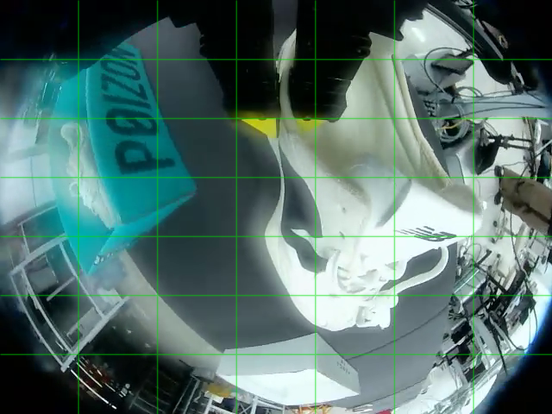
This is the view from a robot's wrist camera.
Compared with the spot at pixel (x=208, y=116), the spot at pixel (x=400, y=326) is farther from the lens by 0.090 metres.
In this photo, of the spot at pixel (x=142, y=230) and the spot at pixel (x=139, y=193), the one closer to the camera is the spot at pixel (x=139, y=193).
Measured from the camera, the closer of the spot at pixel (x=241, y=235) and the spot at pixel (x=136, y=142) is the spot at pixel (x=136, y=142).
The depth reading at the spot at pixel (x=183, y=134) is 0.247 metres.
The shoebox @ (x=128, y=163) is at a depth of 0.148 metres.
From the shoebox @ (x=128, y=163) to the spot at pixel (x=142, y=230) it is 0.130 metres.
